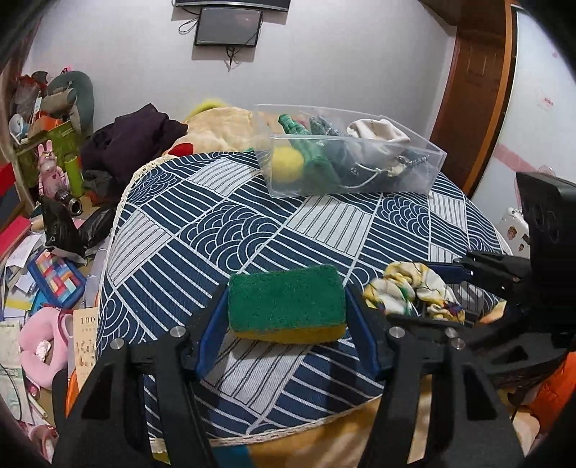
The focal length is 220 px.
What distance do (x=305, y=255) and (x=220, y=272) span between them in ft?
0.236

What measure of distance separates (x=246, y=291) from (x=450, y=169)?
7.852ft

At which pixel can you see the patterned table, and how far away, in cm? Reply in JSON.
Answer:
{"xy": [223, 230], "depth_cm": 19.8}

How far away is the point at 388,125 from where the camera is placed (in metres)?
0.250

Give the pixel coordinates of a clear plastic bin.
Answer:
(352,155)

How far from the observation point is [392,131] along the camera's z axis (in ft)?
0.812

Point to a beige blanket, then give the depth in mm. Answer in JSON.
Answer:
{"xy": [223, 126], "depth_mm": 674}

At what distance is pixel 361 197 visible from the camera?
0.262 metres

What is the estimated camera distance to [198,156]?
31.7 centimetres

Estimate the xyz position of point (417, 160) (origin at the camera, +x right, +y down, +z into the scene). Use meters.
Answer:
(0.170, -0.096, 0.246)

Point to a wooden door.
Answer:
(471, 90)

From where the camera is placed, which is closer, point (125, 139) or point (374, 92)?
point (125, 139)

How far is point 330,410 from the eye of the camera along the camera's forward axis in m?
0.094

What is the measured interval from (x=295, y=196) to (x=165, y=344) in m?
0.205

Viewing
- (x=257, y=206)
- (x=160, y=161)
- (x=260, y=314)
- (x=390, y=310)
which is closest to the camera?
(x=260, y=314)

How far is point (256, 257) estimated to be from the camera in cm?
18.0

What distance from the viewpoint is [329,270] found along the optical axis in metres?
0.113

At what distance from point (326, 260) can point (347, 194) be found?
0.112 metres

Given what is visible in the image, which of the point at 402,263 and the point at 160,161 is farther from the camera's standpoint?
the point at 160,161

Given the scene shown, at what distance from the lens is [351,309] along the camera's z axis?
9.5cm

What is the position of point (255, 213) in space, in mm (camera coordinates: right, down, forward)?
(-33, -20, 221)
